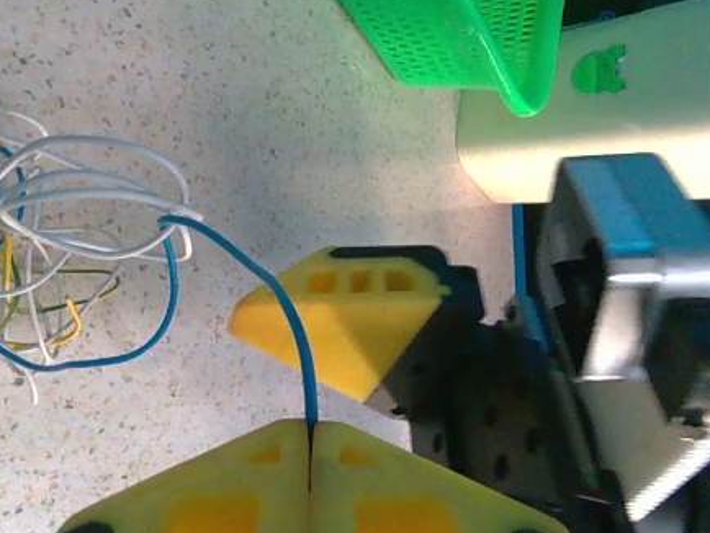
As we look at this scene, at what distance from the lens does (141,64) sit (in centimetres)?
27.4

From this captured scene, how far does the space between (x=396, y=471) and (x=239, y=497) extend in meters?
0.018

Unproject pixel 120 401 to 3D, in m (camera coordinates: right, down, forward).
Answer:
(-0.100, 0.057, 0.266)

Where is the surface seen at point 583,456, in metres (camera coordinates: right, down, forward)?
(0.058, 0.048, 0.170)

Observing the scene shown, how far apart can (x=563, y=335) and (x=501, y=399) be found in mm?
41

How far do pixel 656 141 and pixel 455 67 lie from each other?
0.569ft

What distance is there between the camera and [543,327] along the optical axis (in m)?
0.195

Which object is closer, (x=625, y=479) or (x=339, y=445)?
(x=339, y=445)

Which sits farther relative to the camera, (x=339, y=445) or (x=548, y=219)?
(x=548, y=219)

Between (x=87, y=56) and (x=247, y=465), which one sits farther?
(x=87, y=56)

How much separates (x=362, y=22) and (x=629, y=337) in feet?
1.064

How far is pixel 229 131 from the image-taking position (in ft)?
1.057

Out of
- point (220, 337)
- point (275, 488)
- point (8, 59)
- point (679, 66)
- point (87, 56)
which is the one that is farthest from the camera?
point (679, 66)

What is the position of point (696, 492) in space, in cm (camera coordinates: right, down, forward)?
(9.3, 6.2, 18.6)

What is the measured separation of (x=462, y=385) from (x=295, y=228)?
7.25 inches

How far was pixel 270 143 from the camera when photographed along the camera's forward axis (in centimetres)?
35.0

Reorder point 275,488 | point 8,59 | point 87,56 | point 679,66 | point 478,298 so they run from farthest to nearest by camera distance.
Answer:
point 679,66 > point 87,56 > point 8,59 > point 478,298 > point 275,488

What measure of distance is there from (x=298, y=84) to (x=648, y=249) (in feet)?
0.913

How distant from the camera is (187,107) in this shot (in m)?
0.297

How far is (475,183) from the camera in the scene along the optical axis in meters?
0.597

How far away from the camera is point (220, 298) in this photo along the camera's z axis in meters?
0.317

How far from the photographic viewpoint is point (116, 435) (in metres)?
0.264

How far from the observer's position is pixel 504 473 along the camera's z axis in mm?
178
